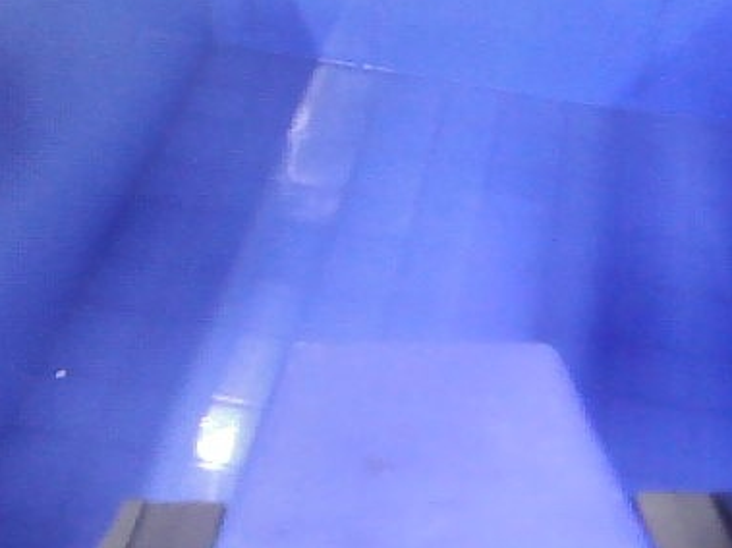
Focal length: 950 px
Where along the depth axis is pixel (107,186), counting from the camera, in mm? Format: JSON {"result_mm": 407}
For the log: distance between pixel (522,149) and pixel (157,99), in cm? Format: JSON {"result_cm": 17.5}
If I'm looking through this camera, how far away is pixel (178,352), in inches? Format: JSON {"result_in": 15.2}
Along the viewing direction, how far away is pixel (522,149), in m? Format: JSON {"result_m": 0.472}
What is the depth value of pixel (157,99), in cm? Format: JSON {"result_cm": 44.6}
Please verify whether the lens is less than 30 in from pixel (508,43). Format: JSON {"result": true}
